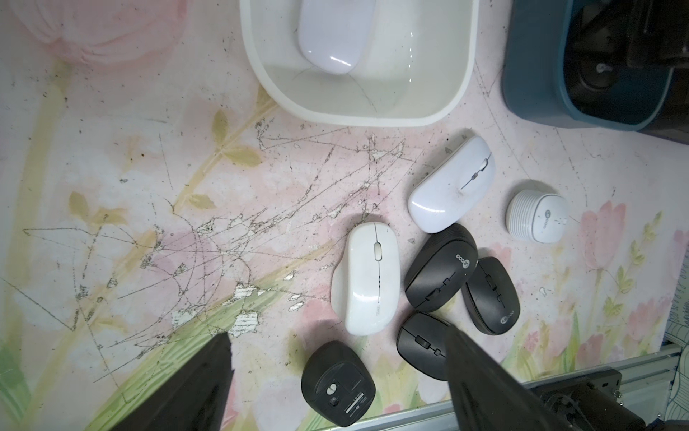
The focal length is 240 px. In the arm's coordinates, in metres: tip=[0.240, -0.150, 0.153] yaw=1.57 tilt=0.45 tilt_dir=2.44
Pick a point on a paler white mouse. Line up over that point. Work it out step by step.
Paler white mouse: pixel (333, 30)
Spot straight below the gripper: (294, 247)
Gap right in the image ≈ 0.032 m
Gap up in the image ≈ 0.169 m
Image right, in the arm's axes = (cos(yaw), sin(yaw)) = (cos(1.57), sin(1.57)) = (0.001, 1.000)
Image up, in the arm's axes = (-sin(yaw), cos(yaw)) = (-1.000, 0.001)
Move = gap right * image right + gap up * image up = 0.032 * (0.001, 1.000) + 0.169 * (-1.000, 0.001) = (-0.169, 0.032) m
New position = tip + move = (0.240, -0.150) + (-0.169, 0.032) = (0.071, -0.118) m
Distance to move = sqrt((-0.169)^2 + 0.032^2) = 0.172 m
Lined up already (within 0.02 m)? 0.172 >= 0.02, so no
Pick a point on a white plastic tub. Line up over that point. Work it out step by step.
White plastic tub: pixel (407, 81)
Spot straight below the gripper: (294, 247)
Gap right in the image ≈ 0.111 m
Gap up in the image ≈ 0.147 m
Image right, in the arm's axes = (cos(yaw), sin(yaw)) = (cos(1.57), sin(1.57)) = (0.001, 1.000)
Image up, in the arm's axes = (-sin(yaw), cos(yaw)) = (-1.000, 0.001)
Move = gap right * image right + gap up * image up = 0.111 * (0.001, 1.000) + 0.147 * (-1.000, 0.001) = (-0.147, 0.111) m
New position = tip + move = (0.240, -0.150) + (-0.147, 0.111) = (0.093, -0.039) m
Distance to move = sqrt((-0.147)^2 + 0.111^2) = 0.184 m
Lined up already (within 0.02 m)? 0.184 >= 0.02, so no
